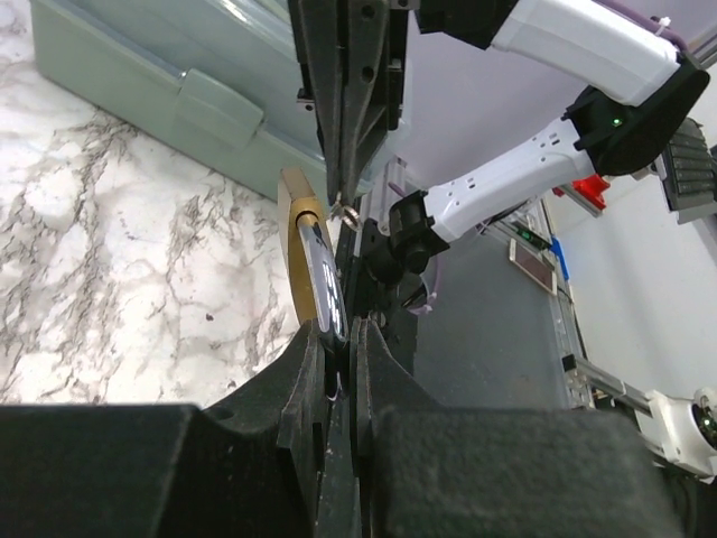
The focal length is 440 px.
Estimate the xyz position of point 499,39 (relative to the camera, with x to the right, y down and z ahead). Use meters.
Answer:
(0.110, -0.189, 0.351)

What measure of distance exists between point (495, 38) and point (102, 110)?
1.543 feet

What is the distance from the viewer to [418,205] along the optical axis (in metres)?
0.580

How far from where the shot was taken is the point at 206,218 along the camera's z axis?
1.816ft

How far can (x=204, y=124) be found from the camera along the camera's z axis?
0.502 metres

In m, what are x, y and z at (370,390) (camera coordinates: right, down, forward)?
(0.002, 0.022, 0.085)

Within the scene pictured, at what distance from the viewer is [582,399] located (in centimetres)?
85.9

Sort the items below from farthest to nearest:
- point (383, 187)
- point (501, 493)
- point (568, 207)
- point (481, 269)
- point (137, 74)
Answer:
point (568, 207), point (481, 269), point (383, 187), point (137, 74), point (501, 493)

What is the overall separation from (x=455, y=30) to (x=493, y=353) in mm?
565

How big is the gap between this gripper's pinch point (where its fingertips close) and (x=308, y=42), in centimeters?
19.5

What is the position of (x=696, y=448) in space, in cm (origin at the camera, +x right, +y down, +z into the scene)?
(68.7, 35.8, 89.3)

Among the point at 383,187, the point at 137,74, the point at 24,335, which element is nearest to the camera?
the point at 24,335

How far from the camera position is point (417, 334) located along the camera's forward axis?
2.211ft

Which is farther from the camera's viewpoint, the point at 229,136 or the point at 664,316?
the point at 664,316

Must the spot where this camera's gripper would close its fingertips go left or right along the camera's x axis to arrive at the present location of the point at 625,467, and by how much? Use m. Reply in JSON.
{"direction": "right", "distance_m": 0.026}

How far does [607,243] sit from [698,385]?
100.9cm

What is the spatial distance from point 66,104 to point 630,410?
3.755 ft

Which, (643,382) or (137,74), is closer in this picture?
(137,74)

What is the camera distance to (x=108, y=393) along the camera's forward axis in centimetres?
39.5

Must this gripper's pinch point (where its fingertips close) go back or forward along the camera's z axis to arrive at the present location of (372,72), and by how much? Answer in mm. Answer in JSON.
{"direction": "forward", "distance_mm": 121}

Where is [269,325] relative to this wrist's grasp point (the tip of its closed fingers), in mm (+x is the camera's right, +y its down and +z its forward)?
(-106, 43, 383)

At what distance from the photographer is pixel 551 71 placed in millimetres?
711

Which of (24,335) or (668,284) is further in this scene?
(668,284)

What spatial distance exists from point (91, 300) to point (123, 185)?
15.4cm

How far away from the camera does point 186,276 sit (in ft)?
1.635

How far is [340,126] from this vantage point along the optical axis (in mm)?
278

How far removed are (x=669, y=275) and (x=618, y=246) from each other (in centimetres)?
39.2
